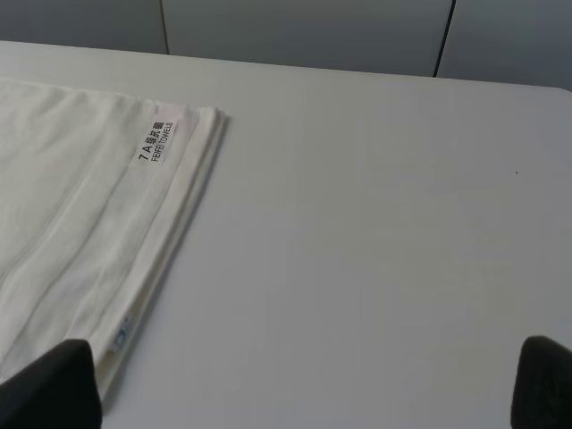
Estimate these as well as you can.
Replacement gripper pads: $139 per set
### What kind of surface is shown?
It is a plain, smooth, light grey tabletop.

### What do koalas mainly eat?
Eucalyptus leaves.

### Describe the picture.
A folded white towel with a printed label lies at the left of a mostly empty pale table, with dark gripper tips at the lower corners.

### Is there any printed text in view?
Yes, there is.

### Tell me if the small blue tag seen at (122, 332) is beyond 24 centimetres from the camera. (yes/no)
yes

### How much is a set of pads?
A set of pads costs $139.

